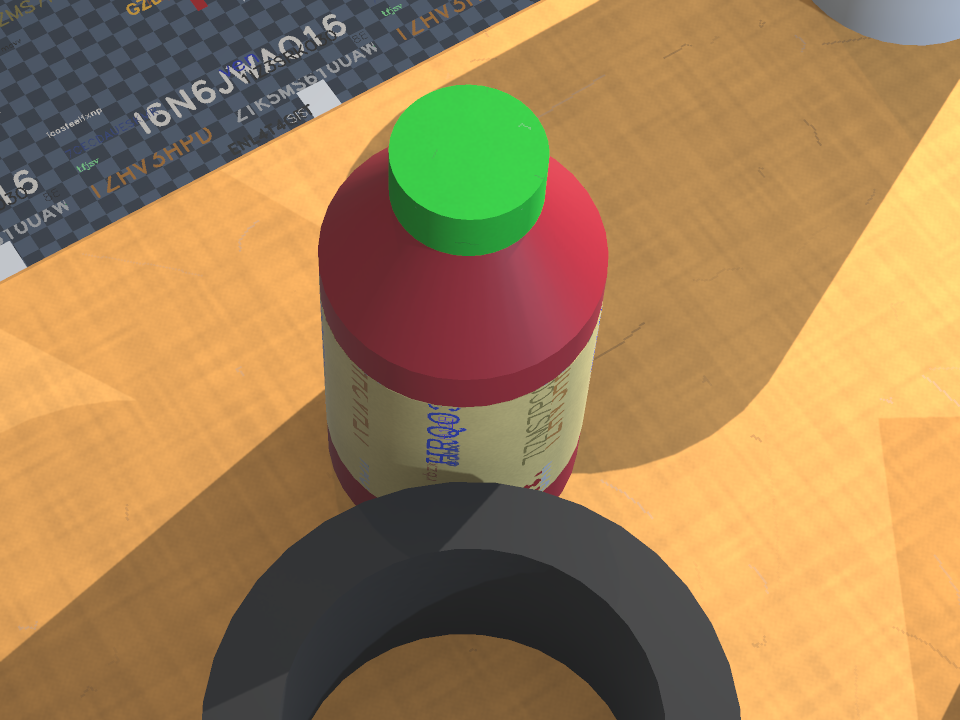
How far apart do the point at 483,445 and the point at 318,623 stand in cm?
5.0

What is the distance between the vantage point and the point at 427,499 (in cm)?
46.5

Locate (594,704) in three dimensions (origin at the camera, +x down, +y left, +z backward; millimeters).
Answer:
(75, -25, -496)

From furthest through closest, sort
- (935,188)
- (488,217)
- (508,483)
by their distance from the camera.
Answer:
1. (935,188)
2. (508,483)
3. (488,217)

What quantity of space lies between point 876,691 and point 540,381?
0.114 metres

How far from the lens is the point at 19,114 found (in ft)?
5.011

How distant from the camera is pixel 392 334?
439 mm

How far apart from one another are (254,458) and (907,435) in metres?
0.152

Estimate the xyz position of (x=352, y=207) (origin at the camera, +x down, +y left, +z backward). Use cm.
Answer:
(-3.0, 2.5, -44.6)

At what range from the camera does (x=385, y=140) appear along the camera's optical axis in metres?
0.564

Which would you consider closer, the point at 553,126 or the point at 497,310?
the point at 497,310

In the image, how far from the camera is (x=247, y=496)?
517 millimetres

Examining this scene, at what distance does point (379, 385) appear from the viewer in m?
0.453

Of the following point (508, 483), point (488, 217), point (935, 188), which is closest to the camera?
point (488, 217)

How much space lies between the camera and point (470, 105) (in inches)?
16.78

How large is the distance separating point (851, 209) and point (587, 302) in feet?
0.444

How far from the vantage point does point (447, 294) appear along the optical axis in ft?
1.416

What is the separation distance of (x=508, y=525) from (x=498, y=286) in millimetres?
57

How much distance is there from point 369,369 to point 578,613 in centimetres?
7.0

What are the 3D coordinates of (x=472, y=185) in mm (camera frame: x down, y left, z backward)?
(-32, 1, -418)

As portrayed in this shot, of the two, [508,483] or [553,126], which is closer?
[508,483]

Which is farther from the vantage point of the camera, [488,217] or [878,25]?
[878,25]

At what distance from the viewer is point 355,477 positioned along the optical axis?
50.3 centimetres
